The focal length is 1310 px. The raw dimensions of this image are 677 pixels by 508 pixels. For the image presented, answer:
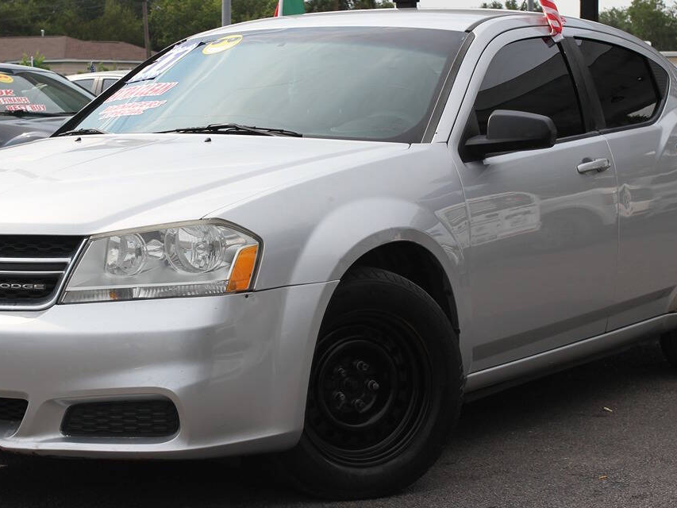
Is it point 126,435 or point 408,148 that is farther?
point 408,148

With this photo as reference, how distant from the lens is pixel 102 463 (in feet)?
14.5

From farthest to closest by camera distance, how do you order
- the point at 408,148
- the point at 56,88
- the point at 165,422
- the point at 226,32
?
1. the point at 56,88
2. the point at 226,32
3. the point at 408,148
4. the point at 165,422

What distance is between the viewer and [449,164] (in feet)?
14.5

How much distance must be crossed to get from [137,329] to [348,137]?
133 centimetres

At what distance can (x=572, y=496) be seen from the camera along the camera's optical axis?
412cm

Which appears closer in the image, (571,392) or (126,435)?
(126,435)

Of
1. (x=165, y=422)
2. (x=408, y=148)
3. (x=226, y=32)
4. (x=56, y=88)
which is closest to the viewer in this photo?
(x=165, y=422)

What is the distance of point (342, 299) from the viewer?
3839mm

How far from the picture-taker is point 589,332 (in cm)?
513

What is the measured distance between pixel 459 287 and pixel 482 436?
2.69 feet

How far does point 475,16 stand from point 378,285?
1648 mm

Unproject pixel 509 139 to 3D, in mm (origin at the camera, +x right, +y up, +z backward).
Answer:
(576, 386, -4432)

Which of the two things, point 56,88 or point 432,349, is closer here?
point 432,349

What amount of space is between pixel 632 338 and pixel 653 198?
0.59 meters

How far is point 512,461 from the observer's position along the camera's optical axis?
4539 millimetres

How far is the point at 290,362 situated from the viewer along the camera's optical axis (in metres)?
3.64

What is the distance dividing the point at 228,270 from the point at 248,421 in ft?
1.39

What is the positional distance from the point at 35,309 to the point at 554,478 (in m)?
1.83

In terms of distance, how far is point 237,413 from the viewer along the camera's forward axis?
3571mm

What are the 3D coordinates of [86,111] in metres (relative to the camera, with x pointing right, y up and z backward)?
(-1.06, 0.60, -5.46)

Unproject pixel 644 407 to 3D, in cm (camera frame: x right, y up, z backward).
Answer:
(126, -63, -547)

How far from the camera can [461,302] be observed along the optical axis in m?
4.34
